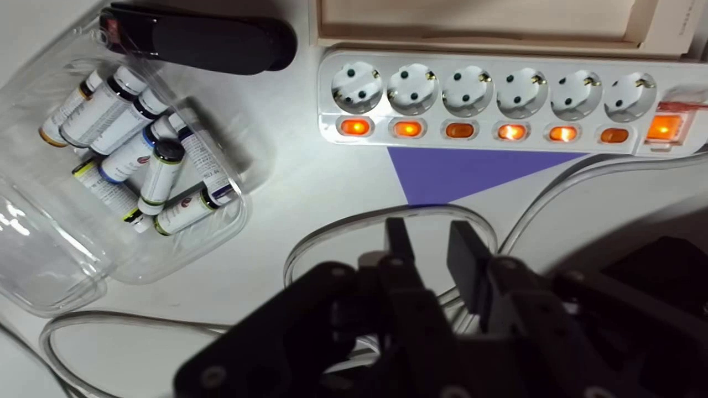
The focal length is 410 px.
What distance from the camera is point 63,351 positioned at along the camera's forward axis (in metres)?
0.475

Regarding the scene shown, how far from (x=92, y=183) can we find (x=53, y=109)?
6.8cm

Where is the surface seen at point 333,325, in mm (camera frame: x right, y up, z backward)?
(-7, -37, -119)

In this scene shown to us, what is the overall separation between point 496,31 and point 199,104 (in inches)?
9.97

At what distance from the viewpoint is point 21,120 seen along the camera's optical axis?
1.144 ft

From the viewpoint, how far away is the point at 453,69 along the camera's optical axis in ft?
0.990

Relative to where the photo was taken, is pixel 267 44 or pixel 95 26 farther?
pixel 95 26

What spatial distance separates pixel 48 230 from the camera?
396mm

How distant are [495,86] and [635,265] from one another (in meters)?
0.255

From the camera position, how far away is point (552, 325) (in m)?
0.092

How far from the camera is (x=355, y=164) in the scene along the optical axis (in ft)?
1.239

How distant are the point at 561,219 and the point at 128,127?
1.337 feet

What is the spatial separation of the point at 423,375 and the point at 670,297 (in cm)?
41.4

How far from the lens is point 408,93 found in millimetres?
325

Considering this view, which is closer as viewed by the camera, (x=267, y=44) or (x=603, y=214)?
(x=267, y=44)

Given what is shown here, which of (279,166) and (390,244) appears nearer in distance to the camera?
(390,244)

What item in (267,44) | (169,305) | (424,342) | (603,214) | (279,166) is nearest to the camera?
(424,342)

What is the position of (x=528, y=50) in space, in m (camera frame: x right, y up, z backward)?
(0.130, 0.114, -0.307)

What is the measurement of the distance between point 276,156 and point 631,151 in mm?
303

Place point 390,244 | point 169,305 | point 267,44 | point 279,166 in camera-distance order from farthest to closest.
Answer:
point 169,305 > point 279,166 > point 267,44 > point 390,244

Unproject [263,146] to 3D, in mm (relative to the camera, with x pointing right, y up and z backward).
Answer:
(-84, 50, -368)

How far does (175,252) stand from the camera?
40.3 cm

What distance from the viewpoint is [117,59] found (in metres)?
0.301
